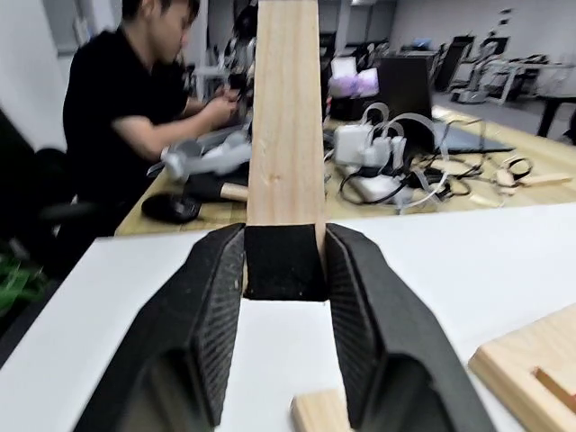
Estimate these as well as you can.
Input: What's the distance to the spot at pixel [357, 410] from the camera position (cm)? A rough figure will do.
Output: Approximately 6 centimeters.
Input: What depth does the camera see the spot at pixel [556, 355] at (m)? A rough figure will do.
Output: Approximately 0.23 meters.
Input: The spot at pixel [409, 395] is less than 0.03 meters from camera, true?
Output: No.
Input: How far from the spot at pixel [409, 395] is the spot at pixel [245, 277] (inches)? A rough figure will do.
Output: I'd say 2 inches.
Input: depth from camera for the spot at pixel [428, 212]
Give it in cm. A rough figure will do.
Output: Depth: 50 centimeters.
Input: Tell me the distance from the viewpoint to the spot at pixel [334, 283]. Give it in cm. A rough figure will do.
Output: 8 centimeters, roughly.
